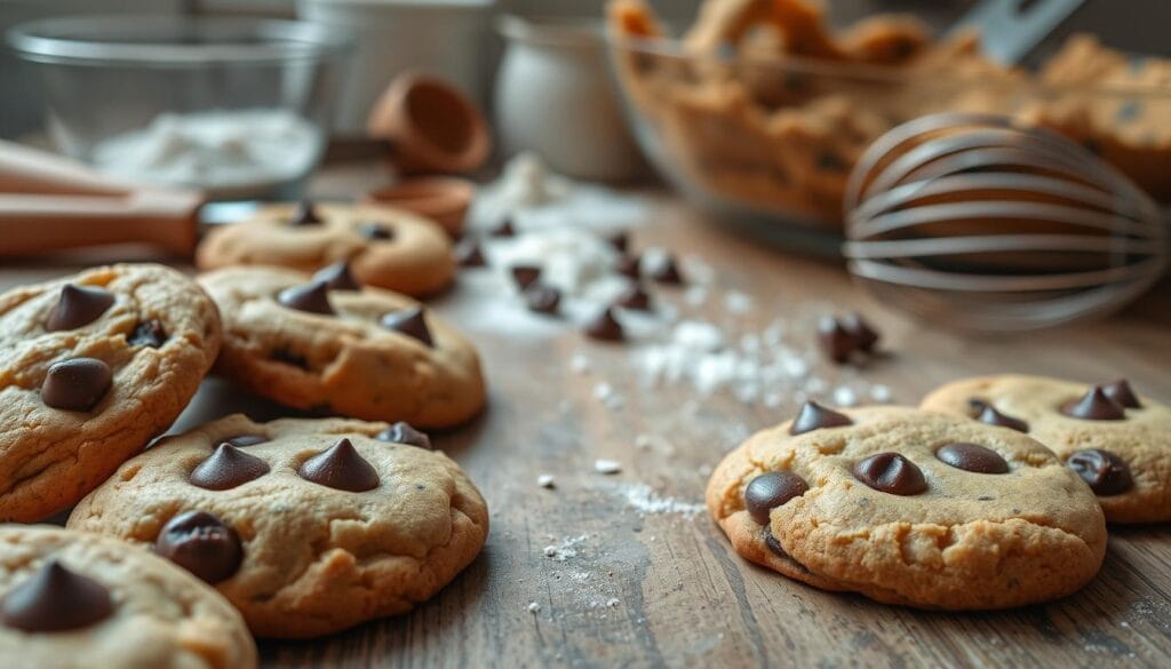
The depth at the chocolate chip at (200, 544) is 0.339 m.
The distance from the camera to the white container at (563, 101) is 0.630 m.
In the real scene, the spot at (608, 344) and the terracotta measuring scoop at (430, 127) are separated by 0.181 m, point to point.
